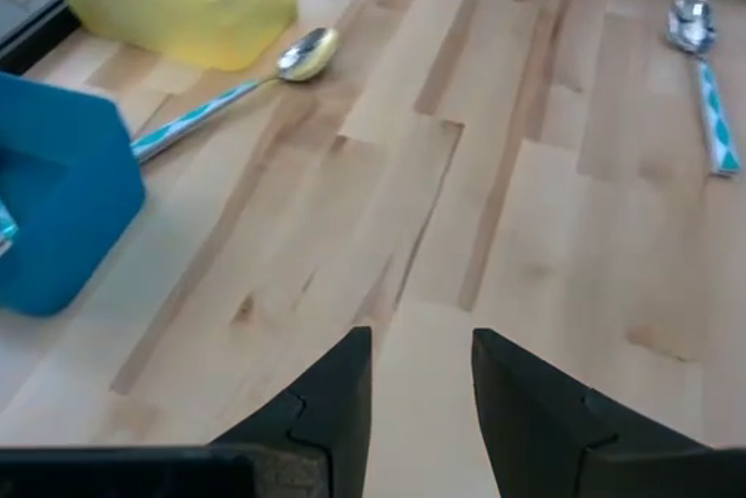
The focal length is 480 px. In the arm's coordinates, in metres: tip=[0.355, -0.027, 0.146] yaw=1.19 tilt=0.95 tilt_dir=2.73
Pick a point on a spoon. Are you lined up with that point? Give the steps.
Spoon: at (230, 97)
Where the gripper would land if lowered vertically: (388, 478)
Gap right in the picture ~ -0.120 m
Gap up in the picture ~ 0.264 m
Picture right, in the arm's axes = (cos(yaw), sin(yaw)) = (cos(1.19), sin(1.19)) = (0.372, 0.928)
Picture up, in the arm's axes = (-sin(yaw), cos(yaw)) = (-0.928, 0.372)
Move = gap right * picture right + gap up * picture up = -0.120 * (0.372, 0.928) + 0.264 * (-0.928, 0.372) = (-0.290, -0.013) m
Goal = tip + move = (0.355, -0.027) + (-0.290, -0.013) = (0.065, -0.040) m
Length of the move = sqrt((-0.290)**2 + (-0.013)**2) = 0.290 m
Lined up (within 0.02 m)? 0.290 >= 0.02, so no
